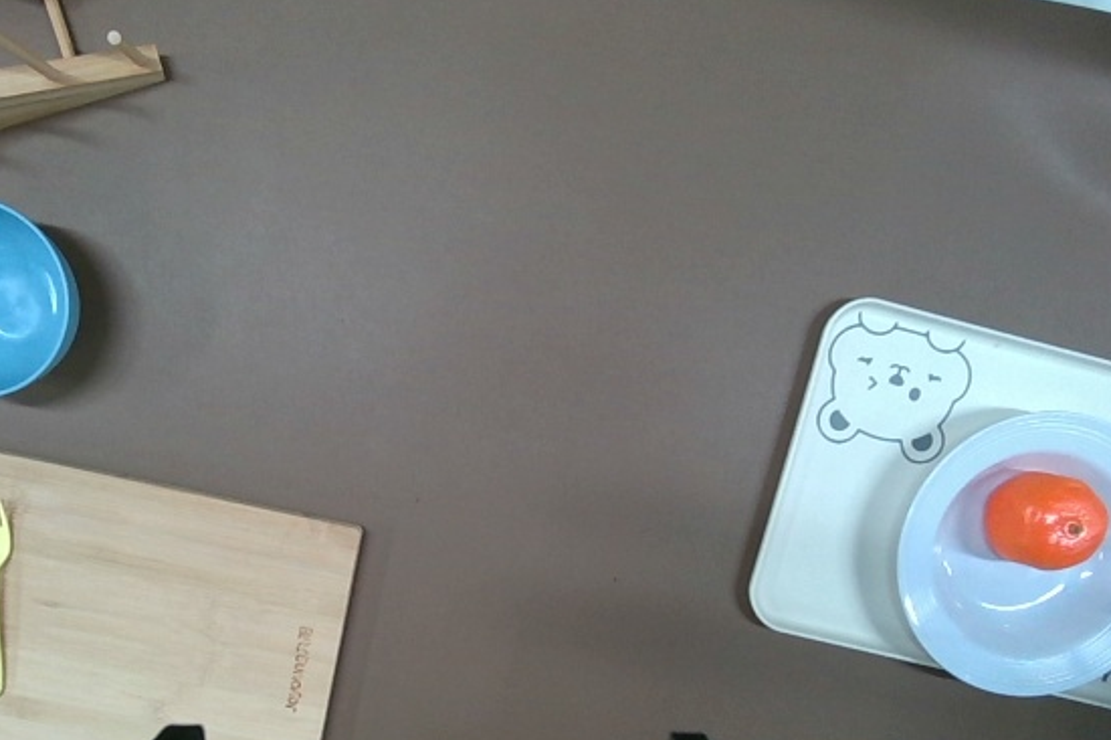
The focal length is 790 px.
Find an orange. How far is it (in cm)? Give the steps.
Location: (1043, 520)
Endpoints: (1036, 567), (1054, 476)
Size in the image = sqrt((1054 - 1036)**2 + (567 - 476)**2) = 93 px
Actual size ~ 6.9 cm
Depth = focal length * actual size / size in the image = 790 * 6.9 / 93 = 58.6 cm
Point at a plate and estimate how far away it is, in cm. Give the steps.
Location: (1021, 631)
Endpoints: (1012, 419), (1012, 694)
Size in the image = 694 - 419 = 275 px
Actual size ~ 21.9 cm
Depth = focal length * actual size / size in the image = 790 * 21.9 / 275 = 62.9 cm
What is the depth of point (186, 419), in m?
0.60
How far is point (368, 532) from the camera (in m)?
0.61
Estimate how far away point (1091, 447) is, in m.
0.61
